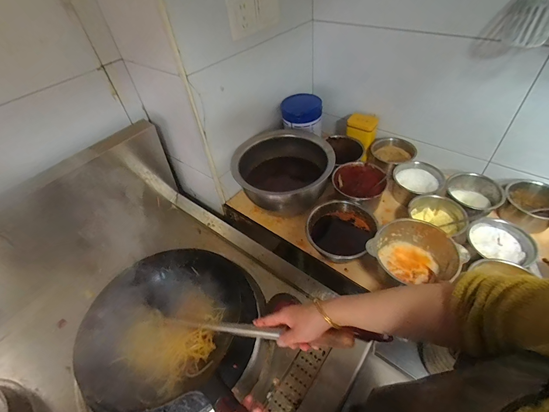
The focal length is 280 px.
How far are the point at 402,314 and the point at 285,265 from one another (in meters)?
0.418

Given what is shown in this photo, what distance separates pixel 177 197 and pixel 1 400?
0.627m

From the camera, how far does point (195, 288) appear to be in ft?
2.370

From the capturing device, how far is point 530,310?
0.899 feet

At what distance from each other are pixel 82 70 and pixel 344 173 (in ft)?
2.445

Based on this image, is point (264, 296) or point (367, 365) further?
point (367, 365)

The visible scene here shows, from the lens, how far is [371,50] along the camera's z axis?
84.0cm

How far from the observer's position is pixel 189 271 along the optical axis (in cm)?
74.7

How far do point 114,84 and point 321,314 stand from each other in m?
0.777

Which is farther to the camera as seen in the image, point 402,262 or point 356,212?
point 356,212

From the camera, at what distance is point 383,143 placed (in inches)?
36.88

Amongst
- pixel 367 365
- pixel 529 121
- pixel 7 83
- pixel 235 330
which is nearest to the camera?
pixel 235 330

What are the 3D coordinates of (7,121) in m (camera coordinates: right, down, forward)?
(-0.587, -0.185, 0.626)

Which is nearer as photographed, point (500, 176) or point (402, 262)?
point (402, 262)

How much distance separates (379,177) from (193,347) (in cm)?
66.6

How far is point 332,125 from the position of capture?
1.078 m

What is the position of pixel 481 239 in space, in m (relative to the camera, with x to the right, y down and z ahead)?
(0.499, 0.082, 0.668)

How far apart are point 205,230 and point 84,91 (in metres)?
0.499

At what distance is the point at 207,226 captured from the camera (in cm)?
92.9

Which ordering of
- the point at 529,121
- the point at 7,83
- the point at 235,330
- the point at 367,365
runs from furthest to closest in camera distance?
the point at 367,365 → the point at 529,121 → the point at 7,83 → the point at 235,330

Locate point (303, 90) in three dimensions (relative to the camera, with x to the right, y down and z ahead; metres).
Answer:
(0.113, -0.437, 1.056)

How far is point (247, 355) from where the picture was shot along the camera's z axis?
0.623 meters

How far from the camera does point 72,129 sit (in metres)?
0.722
